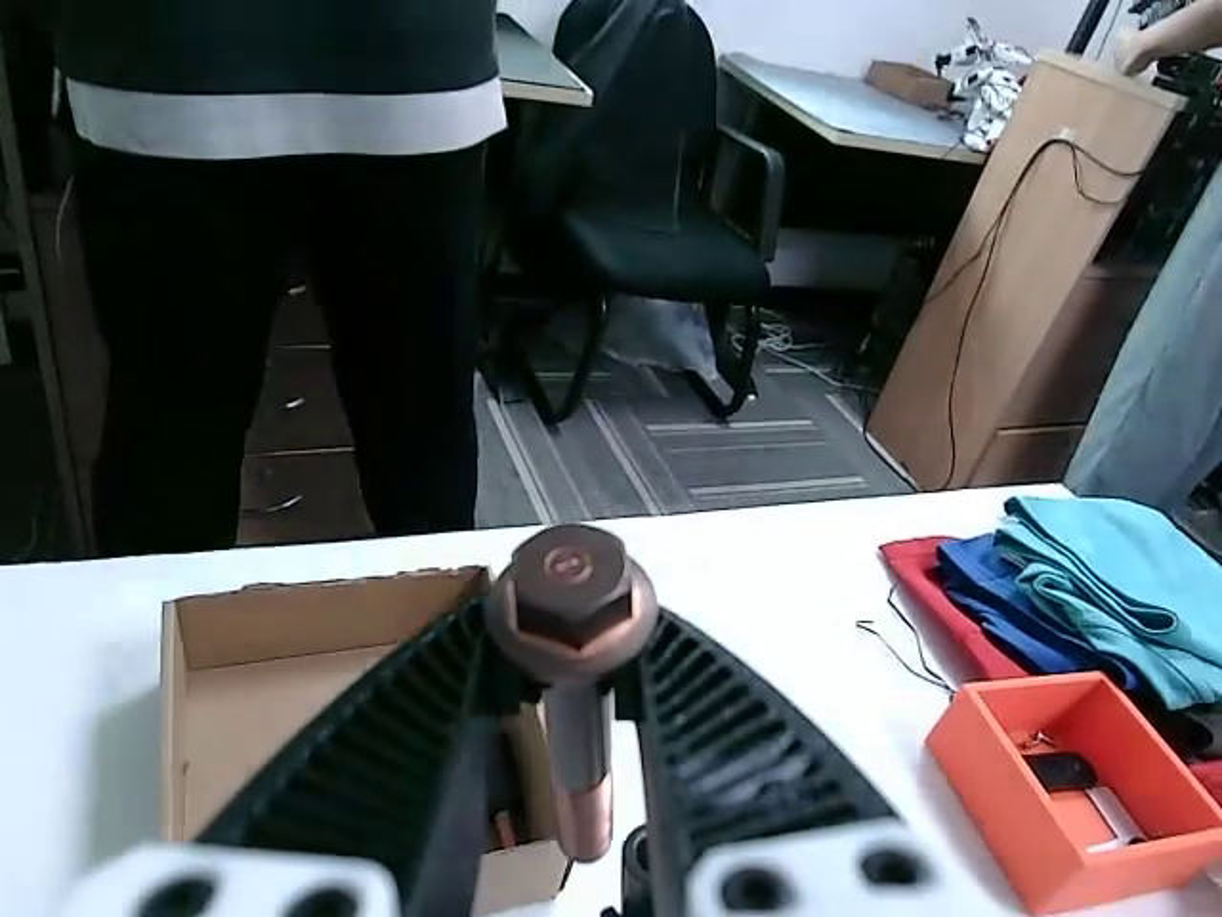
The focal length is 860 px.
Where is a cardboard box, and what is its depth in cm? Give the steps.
Position in the image: (919, 86)
Edges: (869, 70), (949, 96)
Size in the image = √((949 - 869)² + (96 - 70)²) = 84 px
Actual size ≈ 21.5 cm
Depth = focal length · actual size / size in the image = 860 · 21.5 / 84 = 220.1 cm
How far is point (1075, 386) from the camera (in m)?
1.76
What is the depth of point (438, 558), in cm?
51.0
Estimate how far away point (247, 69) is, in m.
0.66
